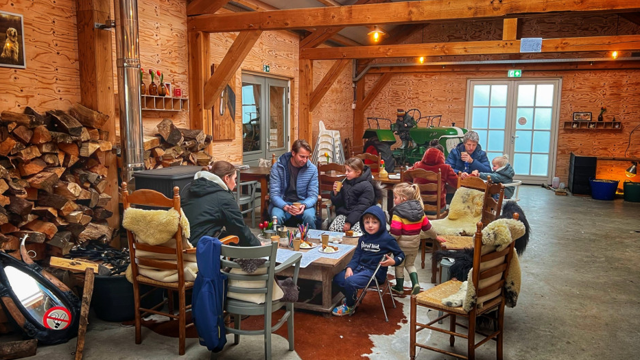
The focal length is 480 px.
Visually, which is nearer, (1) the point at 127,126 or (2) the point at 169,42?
(1) the point at 127,126

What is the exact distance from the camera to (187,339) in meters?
3.19

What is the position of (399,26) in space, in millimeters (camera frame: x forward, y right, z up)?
(12107, 1993, 3850)

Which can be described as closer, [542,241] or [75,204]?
[75,204]

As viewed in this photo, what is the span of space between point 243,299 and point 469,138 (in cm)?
410

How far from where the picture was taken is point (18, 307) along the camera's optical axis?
9.82 feet

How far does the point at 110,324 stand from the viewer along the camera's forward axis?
134 inches

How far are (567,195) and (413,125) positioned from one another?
347 cm

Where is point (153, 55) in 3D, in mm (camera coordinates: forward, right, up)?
(5490, -1889, 1413)

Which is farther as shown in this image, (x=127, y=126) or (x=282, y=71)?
(x=282, y=71)

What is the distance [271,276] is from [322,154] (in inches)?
265

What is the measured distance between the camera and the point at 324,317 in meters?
3.56

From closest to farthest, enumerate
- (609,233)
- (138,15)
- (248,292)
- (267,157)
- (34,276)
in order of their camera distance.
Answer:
(248,292) → (34,276) → (138,15) → (609,233) → (267,157)

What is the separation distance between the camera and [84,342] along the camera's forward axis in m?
3.07

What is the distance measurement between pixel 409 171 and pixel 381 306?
183 centimetres

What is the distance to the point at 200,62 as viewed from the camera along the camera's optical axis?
6.08 metres

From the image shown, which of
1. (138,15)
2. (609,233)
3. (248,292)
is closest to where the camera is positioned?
(248,292)

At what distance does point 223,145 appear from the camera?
22.6 ft

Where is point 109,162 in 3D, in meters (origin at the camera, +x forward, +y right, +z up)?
(4.50, -1.97, 0.17)

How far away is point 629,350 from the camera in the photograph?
10.4 ft

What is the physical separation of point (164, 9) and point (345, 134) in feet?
22.8

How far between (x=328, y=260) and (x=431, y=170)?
2.49 m

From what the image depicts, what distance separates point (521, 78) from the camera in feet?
37.3
